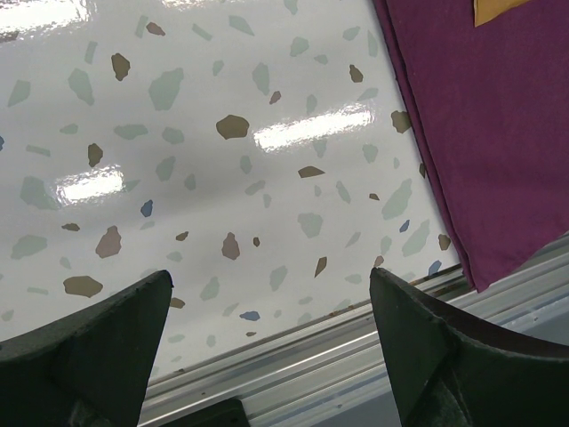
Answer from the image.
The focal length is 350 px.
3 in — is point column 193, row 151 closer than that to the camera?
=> no
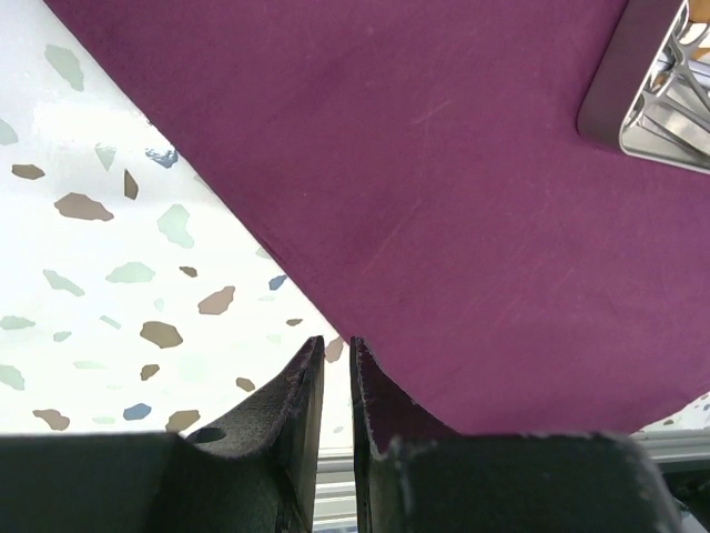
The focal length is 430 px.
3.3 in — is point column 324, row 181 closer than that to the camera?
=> no
